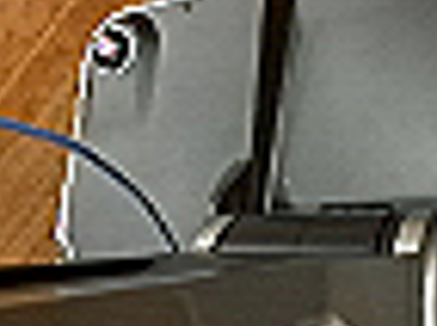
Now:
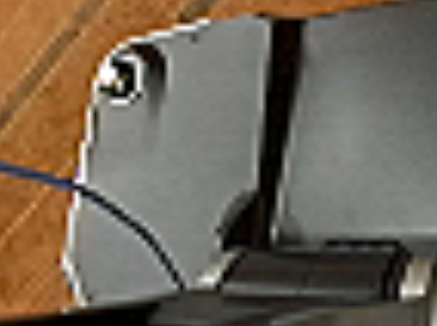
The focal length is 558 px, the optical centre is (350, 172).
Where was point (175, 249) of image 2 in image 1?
[169, 212]
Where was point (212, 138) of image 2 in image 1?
[206, 107]
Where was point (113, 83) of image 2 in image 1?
[108, 52]
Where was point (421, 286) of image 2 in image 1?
[415, 242]
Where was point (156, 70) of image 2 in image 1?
[150, 40]
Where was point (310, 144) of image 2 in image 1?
[305, 112]
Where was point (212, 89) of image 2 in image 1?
[206, 58]
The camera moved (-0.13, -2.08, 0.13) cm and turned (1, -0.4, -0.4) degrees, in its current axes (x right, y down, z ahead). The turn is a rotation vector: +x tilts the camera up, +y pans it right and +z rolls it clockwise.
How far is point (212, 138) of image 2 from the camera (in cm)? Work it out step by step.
Same point in image 1: (206, 107)
Lens distortion: small
Without the rotation = (206, 107) rotated by (-1, 0.4, 0.4) degrees = (211, 116)
Disparity in y = 116 - 138 = -22 px
Pixels from centre = 116 - 172 = -56 px
Depth = (focal length * move down - pixels from centre * move ahead) / disparity = (558 * (-2.08) - (-56) * 0.13) / (-22) = (-1160.64 - (-7.28)) / (-22) = -1153.36 / (-22) = 52.4 cm
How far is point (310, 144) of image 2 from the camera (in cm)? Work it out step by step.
Same point in image 1: (305, 112)
Lens distortion: small
Without the rotation = (305, 112) rotated by (-1, 0.4, 0.4) degrees = (309, 122)
Disparity in y = 122 - 144 = -22 px
Pixels from centre = 122 - 172 = -50 px
Depth = (focal length * move down - pixels from centre * move ahead) / disparity = (558 * (-2.08) - (-50) * 0.13) / (-22) = (-1160.64 - (-6.5)) / (-22) = -1154.14 / (-22) = 52.5 cm
